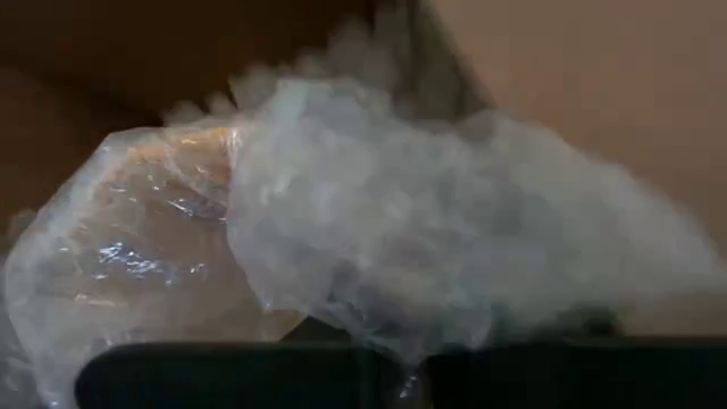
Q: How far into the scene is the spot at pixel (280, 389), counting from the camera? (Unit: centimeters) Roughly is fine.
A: ~3 centimeters
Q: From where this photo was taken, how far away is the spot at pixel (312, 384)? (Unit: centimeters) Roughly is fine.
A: ~3 centimeters
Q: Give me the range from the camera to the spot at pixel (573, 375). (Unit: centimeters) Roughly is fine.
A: ~4 centimeters
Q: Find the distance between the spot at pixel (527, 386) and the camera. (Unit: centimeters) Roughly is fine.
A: ~4 centimeters
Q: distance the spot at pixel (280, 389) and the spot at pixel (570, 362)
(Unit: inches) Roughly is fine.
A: ~1 inch
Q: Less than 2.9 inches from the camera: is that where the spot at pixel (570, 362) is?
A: yes
